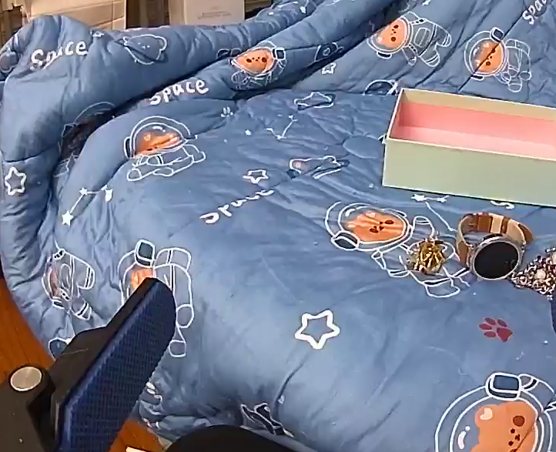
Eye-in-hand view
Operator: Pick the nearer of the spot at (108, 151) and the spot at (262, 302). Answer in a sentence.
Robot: The spot at (262, 302) is in front.
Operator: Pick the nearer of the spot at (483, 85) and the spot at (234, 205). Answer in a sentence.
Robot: The spot at (234, 205) is in front.
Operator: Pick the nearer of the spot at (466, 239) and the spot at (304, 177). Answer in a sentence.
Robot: The spot at (466, 239) is in front.
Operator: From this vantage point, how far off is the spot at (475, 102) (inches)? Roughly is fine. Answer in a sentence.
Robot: The spot at (475, 102) sits about 20 in away.
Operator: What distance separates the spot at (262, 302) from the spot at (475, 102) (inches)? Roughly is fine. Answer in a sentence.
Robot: I get 14 in.
